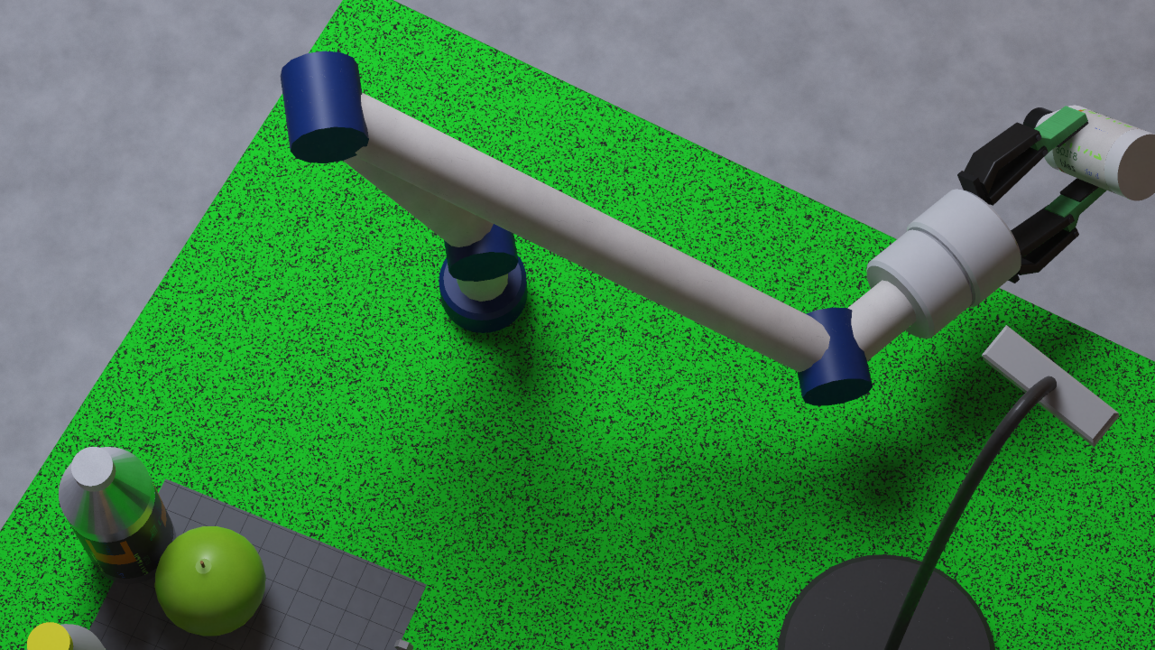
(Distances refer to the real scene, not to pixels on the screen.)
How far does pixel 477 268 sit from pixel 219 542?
28.6 centimetres

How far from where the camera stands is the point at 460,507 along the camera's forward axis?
207.6 centimetres

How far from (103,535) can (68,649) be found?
0.126 metres

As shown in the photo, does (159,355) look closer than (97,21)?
Yes

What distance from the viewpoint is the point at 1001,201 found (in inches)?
121.75

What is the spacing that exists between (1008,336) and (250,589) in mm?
636

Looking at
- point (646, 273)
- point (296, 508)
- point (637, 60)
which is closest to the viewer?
point (646, 273)

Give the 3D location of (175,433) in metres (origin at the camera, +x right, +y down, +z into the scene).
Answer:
(-0.321, 0.087, 2.100)

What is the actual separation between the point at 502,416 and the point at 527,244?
152mm

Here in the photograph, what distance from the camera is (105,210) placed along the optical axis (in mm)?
3094

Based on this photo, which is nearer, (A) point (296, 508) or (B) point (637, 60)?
(A) point (296, 508)

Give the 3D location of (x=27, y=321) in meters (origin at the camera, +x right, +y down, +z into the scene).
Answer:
(-0.635, -0.004, 3.041)

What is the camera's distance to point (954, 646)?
201.2 cm

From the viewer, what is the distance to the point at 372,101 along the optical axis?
180.3 cm

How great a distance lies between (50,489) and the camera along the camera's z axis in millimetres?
2083

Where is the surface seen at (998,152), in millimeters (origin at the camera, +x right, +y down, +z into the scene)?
(322, -132, 2010)

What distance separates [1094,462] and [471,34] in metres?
1.302

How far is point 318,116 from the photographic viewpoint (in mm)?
1769

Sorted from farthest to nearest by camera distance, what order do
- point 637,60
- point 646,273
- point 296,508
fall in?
1. point 637,60
2. point 296,508
3. point 646,273

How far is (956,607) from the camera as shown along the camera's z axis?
202.4cm

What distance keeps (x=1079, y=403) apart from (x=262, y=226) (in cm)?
77.8

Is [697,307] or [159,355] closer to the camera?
[697,307]

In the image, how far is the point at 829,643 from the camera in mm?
2014
